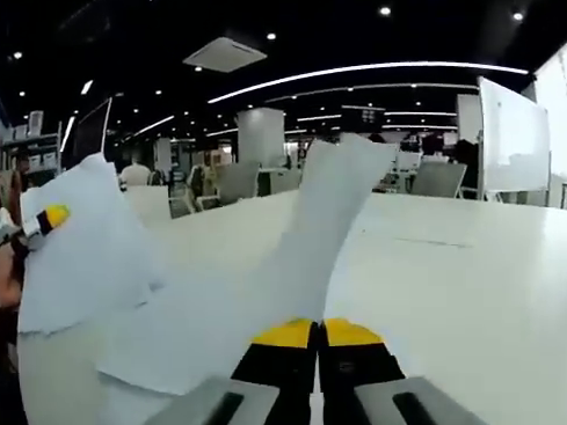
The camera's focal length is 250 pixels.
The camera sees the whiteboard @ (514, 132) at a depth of 82.3 cm.
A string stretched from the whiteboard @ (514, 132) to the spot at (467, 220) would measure 94.7 cm.
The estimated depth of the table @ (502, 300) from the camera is 17.6 cm.
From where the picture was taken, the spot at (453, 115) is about 429.8 cm away.
